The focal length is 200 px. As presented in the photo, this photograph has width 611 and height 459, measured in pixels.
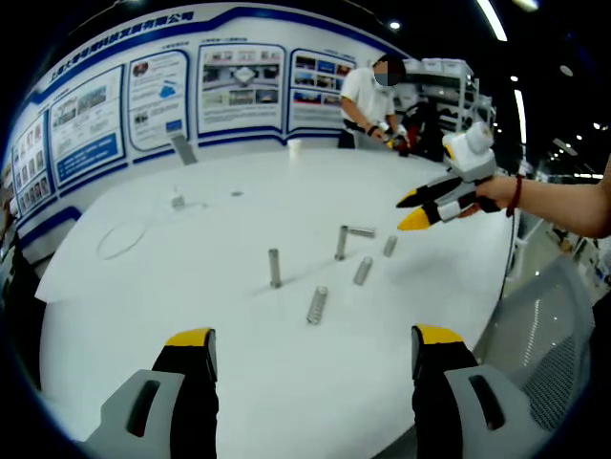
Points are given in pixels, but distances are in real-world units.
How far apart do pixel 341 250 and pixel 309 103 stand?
2.40m

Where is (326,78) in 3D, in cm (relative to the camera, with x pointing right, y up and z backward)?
(20.7, 194.2, -198.2)

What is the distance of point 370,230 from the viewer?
1.252ft

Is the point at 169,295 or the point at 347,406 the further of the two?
the point at 169,295

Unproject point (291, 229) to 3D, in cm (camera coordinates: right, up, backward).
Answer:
(-3.6, 1.1, -39.4)

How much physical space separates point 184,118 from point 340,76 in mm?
1952

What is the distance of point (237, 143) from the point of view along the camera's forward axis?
1.96m

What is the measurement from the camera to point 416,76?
167.7cm

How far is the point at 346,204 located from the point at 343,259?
22.0cm

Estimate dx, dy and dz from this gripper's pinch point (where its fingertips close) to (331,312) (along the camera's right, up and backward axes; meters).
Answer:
(0.023, -0.037, -0.120)

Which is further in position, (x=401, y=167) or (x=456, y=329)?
(x=401, y=167)

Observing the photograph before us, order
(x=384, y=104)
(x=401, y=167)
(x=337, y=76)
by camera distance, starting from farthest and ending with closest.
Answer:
(x=337, y=76)
(x=384, y=104)
(x=401, y=167)

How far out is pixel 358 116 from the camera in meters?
1.25

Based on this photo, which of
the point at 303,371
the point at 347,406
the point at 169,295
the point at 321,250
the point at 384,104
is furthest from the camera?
the point at 384,104

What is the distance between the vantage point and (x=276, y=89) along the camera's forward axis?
5.941 ft

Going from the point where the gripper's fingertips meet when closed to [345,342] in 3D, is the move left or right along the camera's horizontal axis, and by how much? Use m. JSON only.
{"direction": "right", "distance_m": 0.035}

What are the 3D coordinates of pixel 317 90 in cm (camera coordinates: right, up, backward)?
(8.6, 176.3, -202.8)

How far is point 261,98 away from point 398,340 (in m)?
2.35

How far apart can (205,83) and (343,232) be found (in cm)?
216.5

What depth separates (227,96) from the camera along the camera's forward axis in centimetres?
160.4

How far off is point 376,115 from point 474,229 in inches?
49.70

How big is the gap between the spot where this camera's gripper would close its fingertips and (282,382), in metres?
0.10

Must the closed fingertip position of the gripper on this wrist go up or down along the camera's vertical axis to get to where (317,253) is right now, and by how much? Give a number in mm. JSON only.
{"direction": "up", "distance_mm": 27}

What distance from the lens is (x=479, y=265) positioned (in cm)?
31.1

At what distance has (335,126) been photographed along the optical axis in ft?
8.00

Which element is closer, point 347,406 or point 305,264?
point 347,406

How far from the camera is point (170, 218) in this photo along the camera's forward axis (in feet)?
1.34
